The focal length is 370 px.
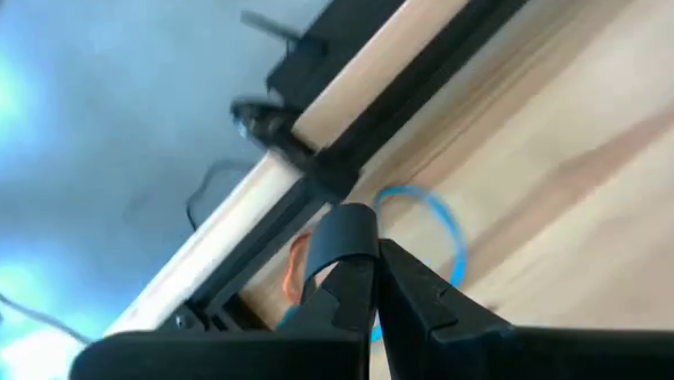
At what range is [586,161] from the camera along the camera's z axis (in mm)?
187

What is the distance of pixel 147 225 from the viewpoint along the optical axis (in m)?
1.020

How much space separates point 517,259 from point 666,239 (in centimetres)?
7.2

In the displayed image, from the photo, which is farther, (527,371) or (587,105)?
(587,105)

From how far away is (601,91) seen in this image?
18.1cm

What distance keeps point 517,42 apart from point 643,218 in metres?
0.111

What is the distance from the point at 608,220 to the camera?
189 millimetres

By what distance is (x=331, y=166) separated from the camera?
0.193m

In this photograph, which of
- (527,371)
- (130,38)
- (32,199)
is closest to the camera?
(527,371)

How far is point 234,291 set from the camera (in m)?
0.224

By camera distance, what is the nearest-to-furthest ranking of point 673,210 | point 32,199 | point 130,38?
point 673,210, point 130,38, point 32,199

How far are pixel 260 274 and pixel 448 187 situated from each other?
0.428ft

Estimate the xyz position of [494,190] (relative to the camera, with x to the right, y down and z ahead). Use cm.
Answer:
(8.6, 0.0, 19.9)

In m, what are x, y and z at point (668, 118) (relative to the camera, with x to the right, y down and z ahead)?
(0.161, -0.035, 0.176)

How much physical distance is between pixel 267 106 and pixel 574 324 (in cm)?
21.0

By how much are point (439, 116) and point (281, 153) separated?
0.087 metres

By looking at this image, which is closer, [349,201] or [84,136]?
[349,201]

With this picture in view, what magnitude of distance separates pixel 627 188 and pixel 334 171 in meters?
0.150

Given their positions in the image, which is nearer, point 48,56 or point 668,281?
point 668,281

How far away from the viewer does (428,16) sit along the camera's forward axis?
0.612 feet

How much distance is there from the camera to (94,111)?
103.1 cm

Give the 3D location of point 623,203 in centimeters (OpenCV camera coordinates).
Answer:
(14.7, 0.7, 18.6)

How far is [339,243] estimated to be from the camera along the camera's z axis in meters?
0.096
